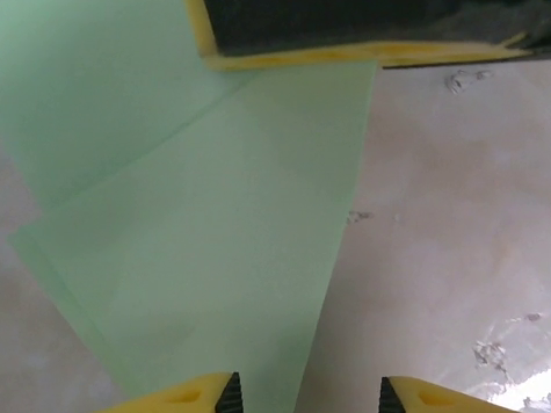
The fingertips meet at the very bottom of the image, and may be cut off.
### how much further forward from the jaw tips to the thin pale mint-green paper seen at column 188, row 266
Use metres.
Approx. 0.041 m.

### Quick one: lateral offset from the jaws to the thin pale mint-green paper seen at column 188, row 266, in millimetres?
From here, 34 mm to the left.

